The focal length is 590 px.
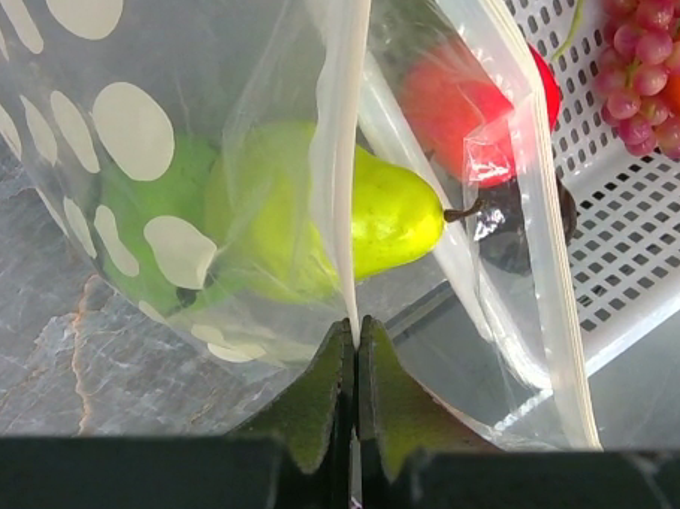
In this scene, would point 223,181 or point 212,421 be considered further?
point 212,421

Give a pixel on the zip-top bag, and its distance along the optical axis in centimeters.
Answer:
[102,123], 19.3 centimeters

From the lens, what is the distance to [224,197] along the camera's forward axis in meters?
0.19

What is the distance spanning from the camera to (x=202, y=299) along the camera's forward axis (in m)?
0.21

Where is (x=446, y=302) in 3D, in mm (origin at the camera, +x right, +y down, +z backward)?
(72, 33, -398)

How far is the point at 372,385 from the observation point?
0.333ft

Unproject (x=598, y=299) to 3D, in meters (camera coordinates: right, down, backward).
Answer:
(0.148, 0.026, -0.329)

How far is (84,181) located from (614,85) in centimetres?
28.9

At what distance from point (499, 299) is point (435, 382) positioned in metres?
0.16

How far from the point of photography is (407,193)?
20.8cm

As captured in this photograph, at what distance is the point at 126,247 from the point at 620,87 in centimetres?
28.4

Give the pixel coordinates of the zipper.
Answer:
[360,78]

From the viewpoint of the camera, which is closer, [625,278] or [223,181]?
[223,181]

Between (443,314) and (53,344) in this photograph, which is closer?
(53,344)

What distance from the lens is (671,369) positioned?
49.9cm

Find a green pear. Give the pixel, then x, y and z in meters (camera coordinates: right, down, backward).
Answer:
(392, 215), at (0.019, -0.014, -0.207)

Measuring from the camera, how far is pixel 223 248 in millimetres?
199

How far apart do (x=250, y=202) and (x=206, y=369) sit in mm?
198

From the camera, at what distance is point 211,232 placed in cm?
19.8

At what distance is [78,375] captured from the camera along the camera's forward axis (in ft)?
1.11
